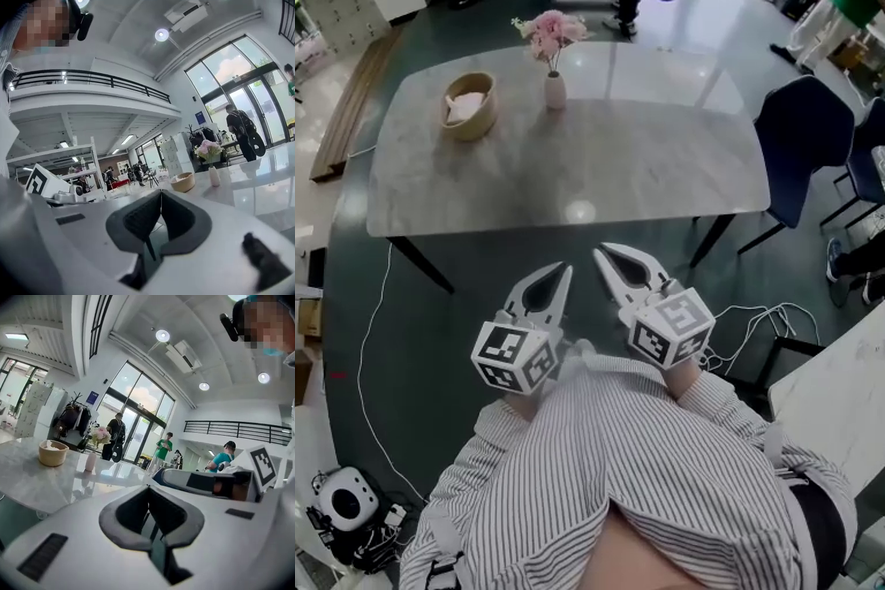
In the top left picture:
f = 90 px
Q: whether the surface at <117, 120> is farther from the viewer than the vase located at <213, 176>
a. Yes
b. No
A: a
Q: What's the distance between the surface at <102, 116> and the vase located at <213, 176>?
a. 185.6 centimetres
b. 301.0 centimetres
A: b
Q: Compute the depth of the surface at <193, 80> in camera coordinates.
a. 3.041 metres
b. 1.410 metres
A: a
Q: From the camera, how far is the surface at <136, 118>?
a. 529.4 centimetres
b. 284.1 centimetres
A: b
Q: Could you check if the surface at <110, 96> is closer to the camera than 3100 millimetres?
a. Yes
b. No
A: a
